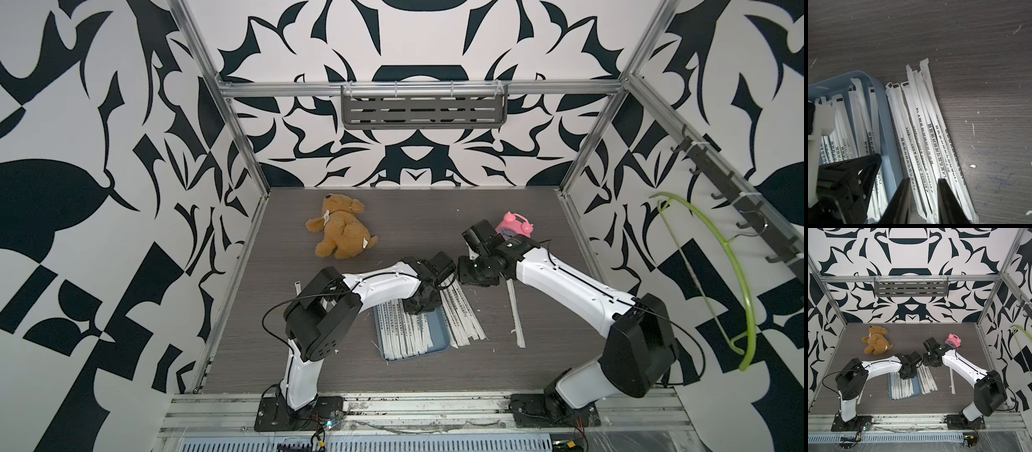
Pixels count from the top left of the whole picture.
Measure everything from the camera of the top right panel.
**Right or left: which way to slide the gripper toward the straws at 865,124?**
left

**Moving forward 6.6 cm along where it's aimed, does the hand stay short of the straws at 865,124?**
yes

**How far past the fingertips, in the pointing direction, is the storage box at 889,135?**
0.102 m

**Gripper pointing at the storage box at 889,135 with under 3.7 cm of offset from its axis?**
no

